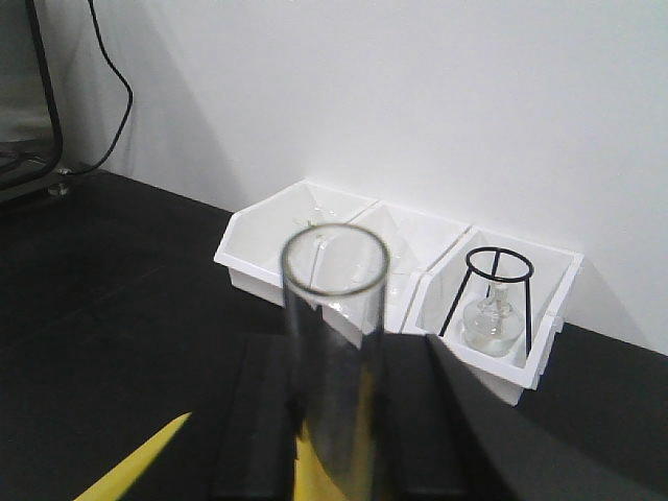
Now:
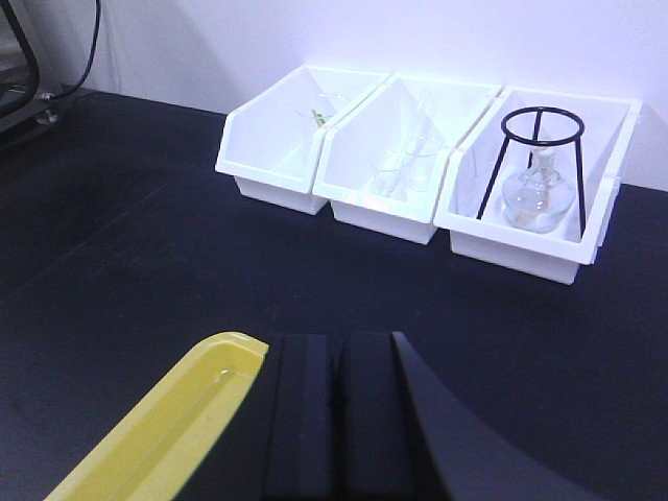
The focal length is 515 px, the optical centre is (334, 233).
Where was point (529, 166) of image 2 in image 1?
[487, 296]
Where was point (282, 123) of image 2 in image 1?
[278, 227]
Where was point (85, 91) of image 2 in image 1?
[98, 171]
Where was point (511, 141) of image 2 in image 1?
[473, 273]
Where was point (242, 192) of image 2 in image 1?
[233, 283]
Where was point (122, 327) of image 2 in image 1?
[105, 394]
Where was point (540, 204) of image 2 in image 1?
[494, 330]
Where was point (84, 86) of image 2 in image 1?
[99, 167]
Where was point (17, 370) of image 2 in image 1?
out of view
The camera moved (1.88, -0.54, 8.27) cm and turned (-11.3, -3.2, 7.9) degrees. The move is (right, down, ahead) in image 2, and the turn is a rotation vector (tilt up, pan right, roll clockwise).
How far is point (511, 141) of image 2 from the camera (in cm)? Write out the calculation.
Match in image 1: (473, 273)
Lens distortion: small
With the camera's turn undone = (473, 273) rotated by (11.3, 3.2, -7.9) degrees = (503, 149)
Parallax in x = 503 − 511 = -8 px, too small to triangulate
Estimated depth ≈ 55.7 cm
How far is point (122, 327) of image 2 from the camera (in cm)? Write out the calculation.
Match in image 1: (105, 394)
Lens distortion: small
With the camera's turn undone = (105, 394) rotated by (11.3, 3.2, -7.9) degrees = (164, 311)
Parallax in x = 164 − 122 = 42 px
Pixels from centre = 164 − 334 = -170 px
Depth = (focal length × move right − pixels from centre × move ahead) ÷ parallax = (515 × 1.88 − (-170) × 8.27) ÷ 42 = (968.2 − (-1405.9)) ÷ 42 = 2374.1 ÷ 42 = 56.5 cm
